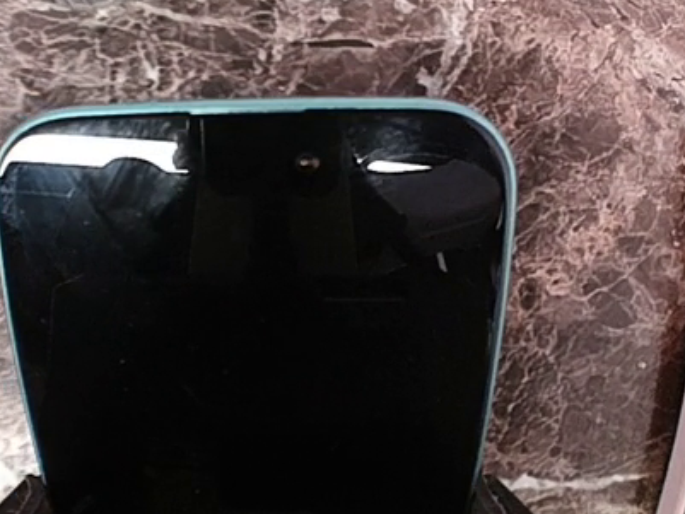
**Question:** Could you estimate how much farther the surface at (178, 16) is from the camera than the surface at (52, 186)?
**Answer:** Relative to the camera, the surface at (178, 16) is deeper than the surface at (52, 186) by 7.4 centimetres.

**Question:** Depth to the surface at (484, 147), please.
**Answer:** The range from the camera to the surface at (484, 147) is 7.4 centimetres.

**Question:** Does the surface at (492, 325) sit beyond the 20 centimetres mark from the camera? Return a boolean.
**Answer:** false

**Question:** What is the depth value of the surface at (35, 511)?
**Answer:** From where the picture was taken, the surface at (35, 511) is about 7.6 centimetres away.

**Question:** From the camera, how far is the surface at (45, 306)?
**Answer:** The image puts the surface at (45, 306) at a depth of 7.5 centimetres.

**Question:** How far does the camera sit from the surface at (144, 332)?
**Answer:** The depth at the surface at (144, 332) is 7.8 centimetres.

